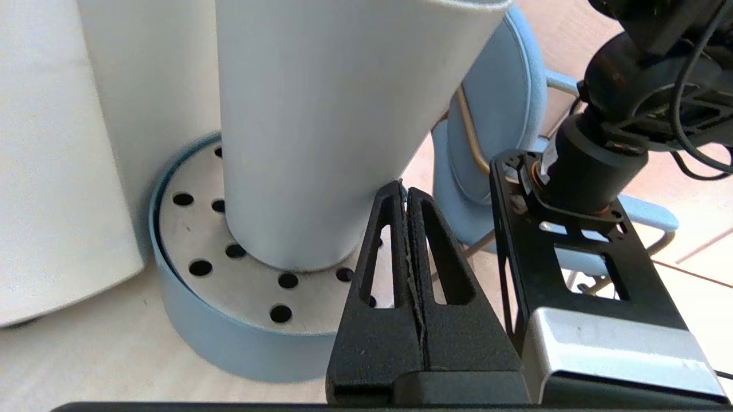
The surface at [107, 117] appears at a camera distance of 11.5 cm.
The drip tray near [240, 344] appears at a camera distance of 15.0 cm.
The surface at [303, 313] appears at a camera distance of 14.7 cm.
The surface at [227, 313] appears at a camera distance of 14.0 cm.
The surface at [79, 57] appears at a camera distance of 9.7 cm.
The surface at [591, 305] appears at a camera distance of 31.1 cm.
